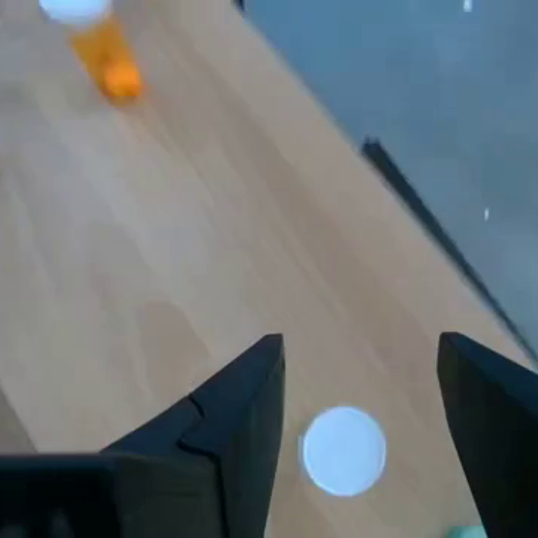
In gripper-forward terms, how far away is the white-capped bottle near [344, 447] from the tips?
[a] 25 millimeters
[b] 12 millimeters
a
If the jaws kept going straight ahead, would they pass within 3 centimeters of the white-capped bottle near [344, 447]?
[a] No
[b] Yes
a
